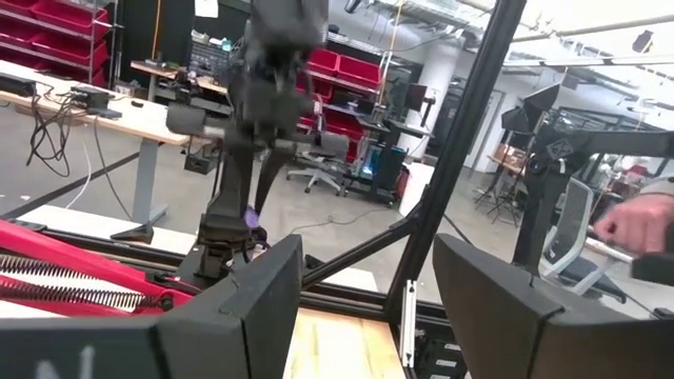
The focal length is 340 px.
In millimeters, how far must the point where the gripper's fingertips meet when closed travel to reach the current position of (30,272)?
222

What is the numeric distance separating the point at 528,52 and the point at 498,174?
173.1 cm

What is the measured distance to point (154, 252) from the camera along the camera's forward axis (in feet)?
2.173

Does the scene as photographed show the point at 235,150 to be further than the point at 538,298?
Yes

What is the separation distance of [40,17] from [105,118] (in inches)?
121.00

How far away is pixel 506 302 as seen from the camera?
68 mm

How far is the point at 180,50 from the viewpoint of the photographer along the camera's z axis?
4.104 metres

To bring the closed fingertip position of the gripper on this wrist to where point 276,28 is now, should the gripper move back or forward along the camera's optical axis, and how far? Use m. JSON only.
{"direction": "forward", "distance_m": 0.177}

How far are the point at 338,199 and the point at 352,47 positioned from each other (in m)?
1.944

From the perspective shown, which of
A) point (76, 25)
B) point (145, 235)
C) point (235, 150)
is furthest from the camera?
point (76, 25)

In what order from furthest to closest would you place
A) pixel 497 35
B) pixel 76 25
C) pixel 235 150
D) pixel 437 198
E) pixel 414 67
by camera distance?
pixel 414 67
pixel 76 25
pixel 437 198
pixel 497 35
pixel 235 150

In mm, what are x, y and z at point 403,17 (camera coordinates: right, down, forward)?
(857, -2346, 4537)

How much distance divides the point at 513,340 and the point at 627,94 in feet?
19.138

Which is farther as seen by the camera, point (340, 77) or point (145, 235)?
point (340, 77)

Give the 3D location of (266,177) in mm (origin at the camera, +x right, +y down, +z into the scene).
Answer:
(-78, -16, 364)

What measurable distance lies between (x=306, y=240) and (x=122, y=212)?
4.370ft

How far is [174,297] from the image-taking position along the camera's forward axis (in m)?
0.245

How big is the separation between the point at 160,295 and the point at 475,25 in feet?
17.234

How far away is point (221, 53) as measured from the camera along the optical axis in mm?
4149

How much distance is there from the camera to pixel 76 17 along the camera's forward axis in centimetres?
358.9

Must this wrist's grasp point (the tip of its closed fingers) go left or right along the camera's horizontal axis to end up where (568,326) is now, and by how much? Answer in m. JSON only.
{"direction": "right", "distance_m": 0.026}

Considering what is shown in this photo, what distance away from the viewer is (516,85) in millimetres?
4815

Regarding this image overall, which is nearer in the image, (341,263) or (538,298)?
(538,298)

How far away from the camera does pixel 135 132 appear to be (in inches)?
65.89

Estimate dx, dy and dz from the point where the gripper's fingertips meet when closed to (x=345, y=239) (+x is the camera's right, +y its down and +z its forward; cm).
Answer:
(4.3, 38.9, 285.8)

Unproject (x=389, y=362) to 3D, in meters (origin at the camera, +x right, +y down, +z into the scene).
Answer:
(0.086, 0.298, 0.594)

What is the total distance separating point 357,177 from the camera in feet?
13.463
